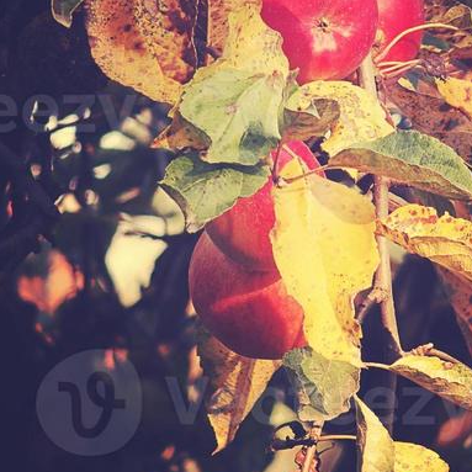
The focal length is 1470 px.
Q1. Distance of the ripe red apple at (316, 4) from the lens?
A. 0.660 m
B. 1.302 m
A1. A

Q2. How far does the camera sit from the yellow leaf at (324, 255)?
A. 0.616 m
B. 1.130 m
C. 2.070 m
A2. A

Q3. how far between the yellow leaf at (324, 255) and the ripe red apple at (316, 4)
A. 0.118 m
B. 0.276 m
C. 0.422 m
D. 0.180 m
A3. A

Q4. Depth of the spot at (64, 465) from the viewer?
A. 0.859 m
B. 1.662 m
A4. A

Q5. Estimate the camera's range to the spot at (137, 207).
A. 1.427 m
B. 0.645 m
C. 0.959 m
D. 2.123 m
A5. C

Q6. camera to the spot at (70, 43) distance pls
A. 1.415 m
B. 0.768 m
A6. B

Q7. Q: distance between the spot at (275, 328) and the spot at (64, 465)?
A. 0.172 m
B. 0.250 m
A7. B

